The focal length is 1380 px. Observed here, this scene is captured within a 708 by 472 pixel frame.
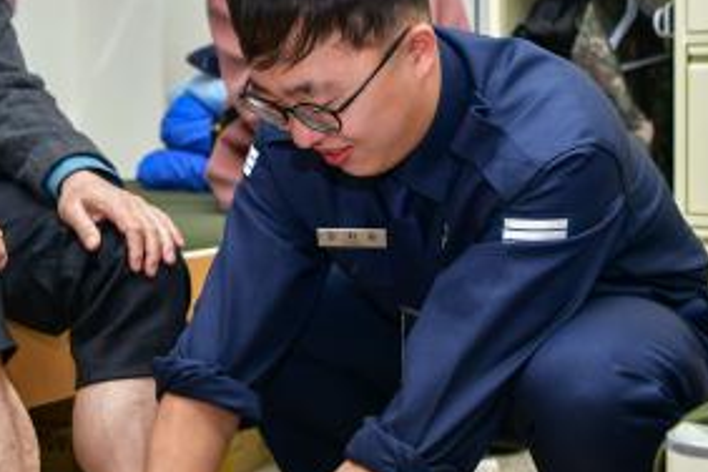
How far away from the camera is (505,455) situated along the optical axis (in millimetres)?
2180

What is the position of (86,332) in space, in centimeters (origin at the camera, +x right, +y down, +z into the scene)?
(-26, 9, 133)

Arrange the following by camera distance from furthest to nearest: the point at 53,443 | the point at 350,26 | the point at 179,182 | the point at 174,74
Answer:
the point at 174,74
the point at 179,182
the point at 53,443
the point at 350,26

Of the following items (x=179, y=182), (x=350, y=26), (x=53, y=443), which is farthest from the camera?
(x=179, y=182)

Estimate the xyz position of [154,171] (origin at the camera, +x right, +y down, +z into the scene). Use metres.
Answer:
(-0.35, -0.11, 2.41)

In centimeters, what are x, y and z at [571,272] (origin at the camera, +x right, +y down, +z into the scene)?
(17, 3, 112)

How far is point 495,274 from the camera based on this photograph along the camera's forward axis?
1096mm

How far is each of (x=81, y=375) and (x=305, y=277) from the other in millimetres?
240

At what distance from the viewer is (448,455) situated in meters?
1.07

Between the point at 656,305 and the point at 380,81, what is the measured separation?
35 cm

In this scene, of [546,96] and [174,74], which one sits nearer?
[546,96]

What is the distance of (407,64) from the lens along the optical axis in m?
1.09

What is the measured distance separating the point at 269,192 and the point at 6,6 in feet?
1.94

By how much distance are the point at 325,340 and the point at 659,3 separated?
1613 millimetres

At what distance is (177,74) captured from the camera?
3.31 metres

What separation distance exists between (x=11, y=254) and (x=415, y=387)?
49 cm

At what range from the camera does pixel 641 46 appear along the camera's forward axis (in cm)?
266

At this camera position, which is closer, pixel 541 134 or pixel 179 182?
pixel 541 134

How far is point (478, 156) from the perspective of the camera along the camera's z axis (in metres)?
1.13

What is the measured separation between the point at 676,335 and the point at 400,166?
273 millimetres

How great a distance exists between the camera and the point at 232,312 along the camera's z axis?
122 cm

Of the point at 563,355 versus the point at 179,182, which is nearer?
the point at 563,355

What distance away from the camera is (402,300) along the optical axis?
4.25ft
